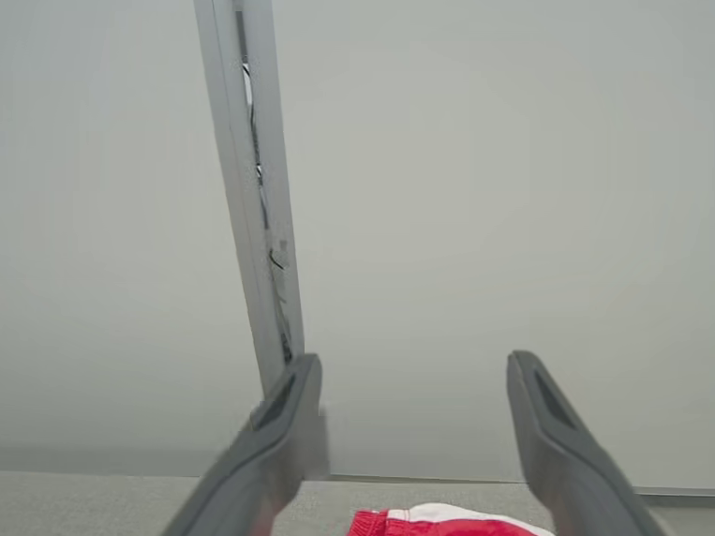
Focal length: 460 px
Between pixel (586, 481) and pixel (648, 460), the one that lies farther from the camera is pixel (648, 460).
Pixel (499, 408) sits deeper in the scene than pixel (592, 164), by seventeen centimetres.
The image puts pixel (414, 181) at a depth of fifty-six centimetres.
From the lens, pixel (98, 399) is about seventy-five centimetres away.
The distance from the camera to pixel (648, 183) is fifty-two centimetres.
